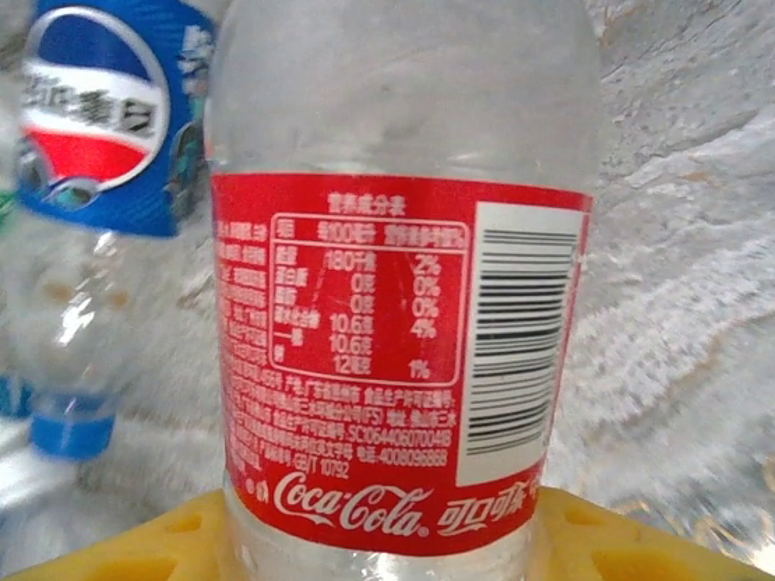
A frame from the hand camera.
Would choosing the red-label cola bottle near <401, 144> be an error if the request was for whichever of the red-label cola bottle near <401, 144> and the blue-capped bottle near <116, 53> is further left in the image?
yes

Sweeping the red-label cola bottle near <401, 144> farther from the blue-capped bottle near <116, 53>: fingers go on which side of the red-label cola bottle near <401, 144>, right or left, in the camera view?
left

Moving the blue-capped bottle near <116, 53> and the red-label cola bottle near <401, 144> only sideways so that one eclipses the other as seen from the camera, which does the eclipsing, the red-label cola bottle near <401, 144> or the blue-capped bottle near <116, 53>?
the red-label cola bottle

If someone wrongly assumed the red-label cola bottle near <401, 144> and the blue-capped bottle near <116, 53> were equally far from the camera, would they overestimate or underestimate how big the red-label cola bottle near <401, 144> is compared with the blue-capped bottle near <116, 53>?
overestimate

